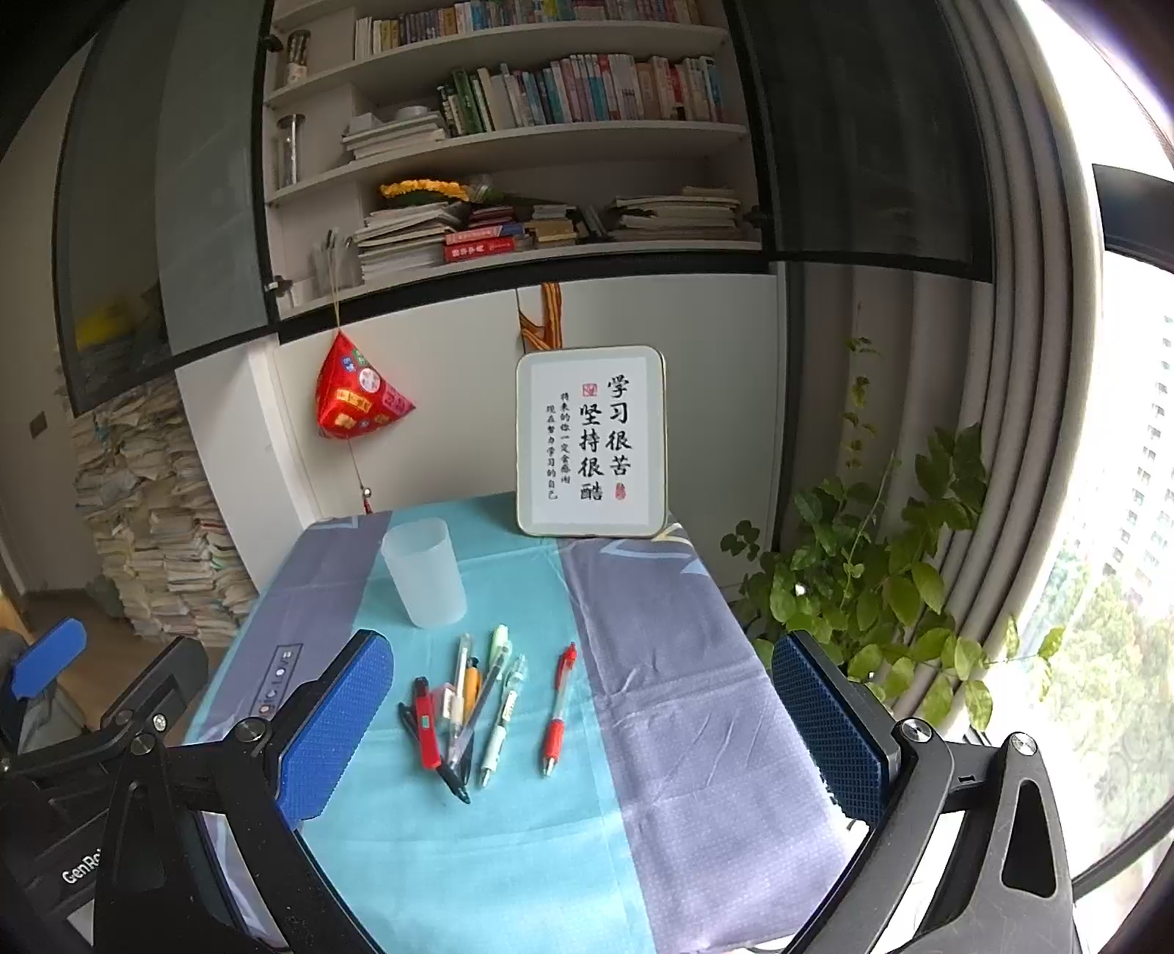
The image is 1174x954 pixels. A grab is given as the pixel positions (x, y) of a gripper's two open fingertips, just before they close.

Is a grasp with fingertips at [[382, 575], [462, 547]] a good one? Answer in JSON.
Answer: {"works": true}

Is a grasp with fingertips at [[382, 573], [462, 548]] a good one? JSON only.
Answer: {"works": true}

